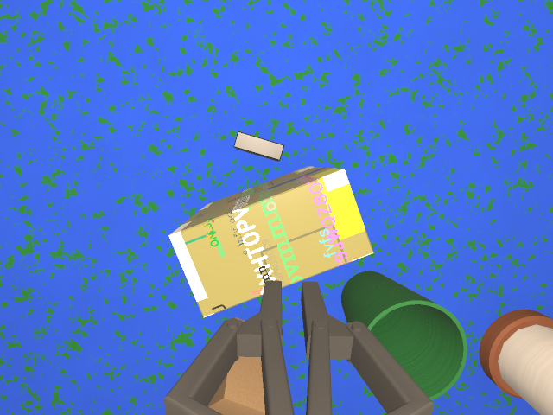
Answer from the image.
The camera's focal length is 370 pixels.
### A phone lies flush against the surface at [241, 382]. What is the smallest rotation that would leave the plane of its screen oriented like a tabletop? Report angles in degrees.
90

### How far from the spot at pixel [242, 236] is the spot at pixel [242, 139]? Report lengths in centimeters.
11.7

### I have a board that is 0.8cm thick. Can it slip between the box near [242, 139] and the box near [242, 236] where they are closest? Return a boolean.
True

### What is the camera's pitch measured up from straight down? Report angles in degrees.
7

